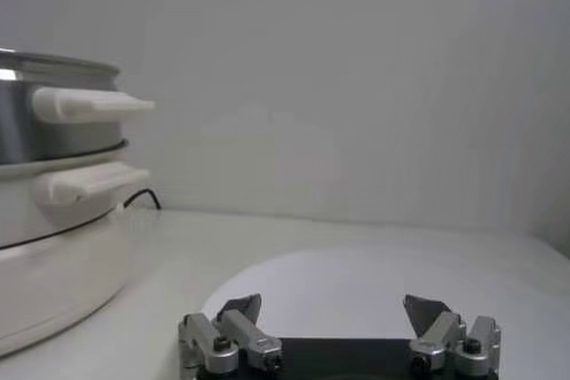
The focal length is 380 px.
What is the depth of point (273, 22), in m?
0.560
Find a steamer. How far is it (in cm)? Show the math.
Pixel: (24, 220)
Edges: (51, 55), (51, 335)
Size in the image = 335 - 55 = 280 px
True size ~ 21.7 cm
Distance = focal length * true size / size in the image = 380 * 21.7 / 280 = 29.4 cm
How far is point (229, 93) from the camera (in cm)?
59.9
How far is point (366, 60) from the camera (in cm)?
55.8
